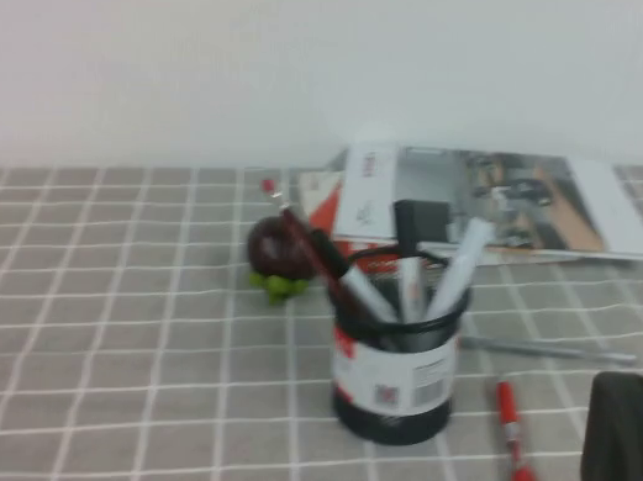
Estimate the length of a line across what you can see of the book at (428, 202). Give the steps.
True size ≈ 33.4 cm
Endpoints: (298, 191), (642, 220)
Size in pixels = sqrt((642 - 298)^2 + (220 - 191)^2) = 345 px
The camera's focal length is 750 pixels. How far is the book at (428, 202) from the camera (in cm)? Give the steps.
Depth = focal length * true size / size in pixels = 750 * 33.4 / 345 = 72.6 cm
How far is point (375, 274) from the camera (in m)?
0.501
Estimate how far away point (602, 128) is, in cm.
82.2
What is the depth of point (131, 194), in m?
0.770
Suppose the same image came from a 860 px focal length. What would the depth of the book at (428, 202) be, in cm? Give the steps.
Depth = focal length * true size / size in pixels = 860 * 33.4 / 345 = 83.3 cm
